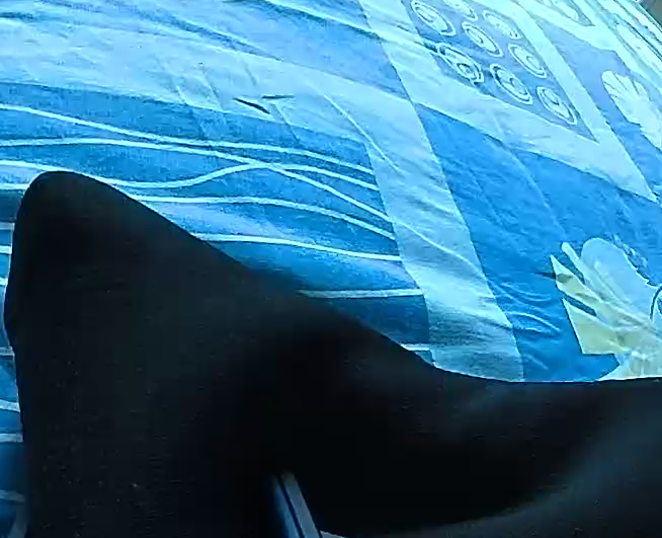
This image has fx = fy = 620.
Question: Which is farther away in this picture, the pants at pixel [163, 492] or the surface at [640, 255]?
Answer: The surface at [640, 255].

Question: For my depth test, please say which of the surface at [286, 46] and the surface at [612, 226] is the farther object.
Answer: The surface at [612, 226].

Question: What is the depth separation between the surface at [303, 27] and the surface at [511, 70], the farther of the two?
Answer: Around 104 millimeters.

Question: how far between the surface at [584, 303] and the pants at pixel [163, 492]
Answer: Around 211 millimeters.

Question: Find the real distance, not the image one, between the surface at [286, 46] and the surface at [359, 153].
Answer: Around 69 millimeters.

